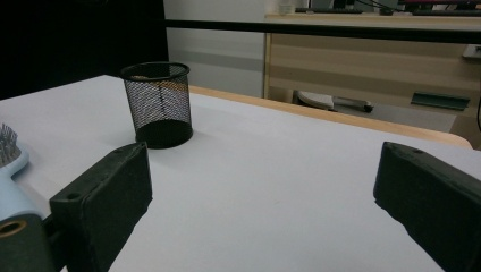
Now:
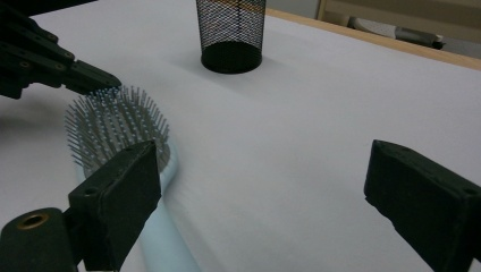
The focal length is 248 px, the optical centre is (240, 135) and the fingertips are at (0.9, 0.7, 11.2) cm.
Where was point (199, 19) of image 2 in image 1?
[129, 103]
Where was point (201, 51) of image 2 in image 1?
[135, 132]
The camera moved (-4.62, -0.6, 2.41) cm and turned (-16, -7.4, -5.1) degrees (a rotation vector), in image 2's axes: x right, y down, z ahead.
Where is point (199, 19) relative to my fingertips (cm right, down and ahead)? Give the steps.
Same point in image 1: (129, 103)
Lens distortion: small
Without the rotation = (129, 103) rotated by (16, 7.4, 5.1) degrees = (165, 22)
Parallax in x = 165 − 199 = -34 px
Pixels from centre = 165 − 240 = -75 px
Depth = (focal length × move right − pixels from centre × move ahead) ÷ parallax = (248 × (-4.62) − (-75) × 2.41) ÷ (-34) = (-1145.76 − (-180.75)) ÷ (-34) = -965.01 ÷ (-34) = 28.4 cm
Right of the camera ≈ -4.7 cm
Down from the camera ≈ -13.5 cm
From the fingertips = (right, down, depth) − fingertips = (-4.7, -13.5, 28.4) − (0.9, 0.7, 11.2) = (-5.6, -14.2, 17.2) cm
Would closing now pinch that exact spot? no
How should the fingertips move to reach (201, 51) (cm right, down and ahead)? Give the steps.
Same point in image 1: (135, 132)
Lens distortion: small
Without the rotation = (135, 132) rotated by (16, 7.4, 5.1) degrees = (171, 54)
Parallax in x = 171 − 201 = -30 px
Pixels from centre = 171 − 240 = -69 px
Depth = (focal length × move right − pixels from centre × move ahead) ÷ parallax = (248 × (-4.62) − (-69) × 2.41) ÷ (-30) = (-1145.76 − (-166.29)) ÷ (-30) = -979.47 ÷ (-30) = 32.6 cm
Right of the camera = (x − centre x) × depth ÷ focal length = (201 − 240) × 32.6 ÷ 248 = -5.1 cm
Down from the camera = (y − centre y) × depth ÷ focal length = (51 − 135) × 32.6 ÷ 248 = -11.0 cm
From the fingertips = (right, down, depth) − fingertips = (-5.1, -11.0, 32.6) − (0.9, 0.7, 11.2) = (-6.0, -11.7, 21.4) cm
Would closing now pinch that exact spot? no
